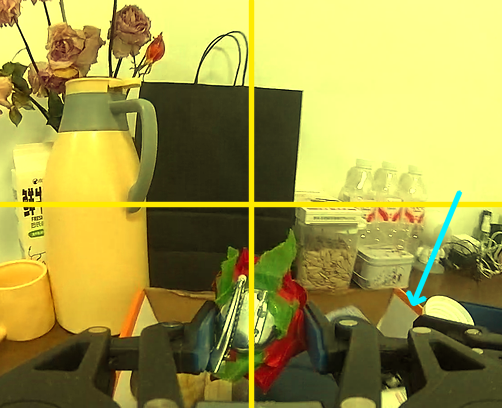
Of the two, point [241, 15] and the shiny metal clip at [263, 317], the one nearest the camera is the shiny metal clip at [263, 317].
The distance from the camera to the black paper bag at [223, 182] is 52 cm.
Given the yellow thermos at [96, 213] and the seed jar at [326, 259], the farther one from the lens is the seed jar.
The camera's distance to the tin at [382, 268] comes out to 56 cm.
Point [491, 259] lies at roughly 67 cm from the camera.
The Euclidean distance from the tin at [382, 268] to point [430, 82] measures 43 cm.
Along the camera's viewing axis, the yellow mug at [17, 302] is 32 cm out.
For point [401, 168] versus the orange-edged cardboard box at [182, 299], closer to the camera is the orange-edged cardboard box at [182, 299].
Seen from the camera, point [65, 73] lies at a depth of 36 cm.
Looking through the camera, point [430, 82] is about 65 cm away.
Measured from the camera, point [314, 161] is 65 cm away.
